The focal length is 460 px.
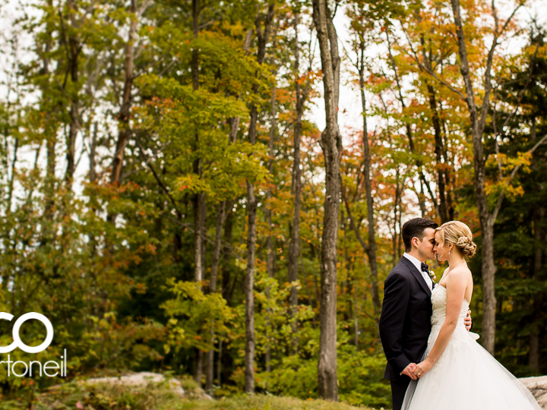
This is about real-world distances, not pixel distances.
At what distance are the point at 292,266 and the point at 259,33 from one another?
829 centimetres

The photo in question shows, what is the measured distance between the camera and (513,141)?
13.7m

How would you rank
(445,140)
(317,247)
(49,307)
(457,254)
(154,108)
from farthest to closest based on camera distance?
1. (317,247)
2. (154,108)
3. (445,140)
4. (49,307)
5. (457,254)

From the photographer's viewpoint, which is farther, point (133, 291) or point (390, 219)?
point (390, 219)

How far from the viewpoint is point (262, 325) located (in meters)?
13.9

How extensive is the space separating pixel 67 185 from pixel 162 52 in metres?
8.65

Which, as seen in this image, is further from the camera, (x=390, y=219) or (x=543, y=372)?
(x=390, y=219)

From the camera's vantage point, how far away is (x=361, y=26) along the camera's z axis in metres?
11.9

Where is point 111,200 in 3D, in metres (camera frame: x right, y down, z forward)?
(-4.41, -0.13, 12.98)

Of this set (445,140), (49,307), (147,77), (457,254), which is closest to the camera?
(457,254)

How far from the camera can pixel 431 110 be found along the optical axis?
1381cm

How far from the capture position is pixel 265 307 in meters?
13.1

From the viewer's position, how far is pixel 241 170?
35.9 ft

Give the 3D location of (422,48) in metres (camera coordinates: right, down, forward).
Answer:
(4.63, -4.84, 13.99)

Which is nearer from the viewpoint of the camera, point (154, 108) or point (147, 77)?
point (147, 77)

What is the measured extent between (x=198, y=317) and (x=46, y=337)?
4061 mm

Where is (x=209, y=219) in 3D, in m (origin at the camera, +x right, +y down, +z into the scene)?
(-2.56, 0.60, 18.82)

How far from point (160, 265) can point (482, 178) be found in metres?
12.9

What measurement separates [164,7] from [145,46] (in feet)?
8.85

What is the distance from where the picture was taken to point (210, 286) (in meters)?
13.2

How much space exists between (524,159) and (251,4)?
7.66m

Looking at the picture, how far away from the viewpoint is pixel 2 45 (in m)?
22.2

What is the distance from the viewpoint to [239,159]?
36.1 feet
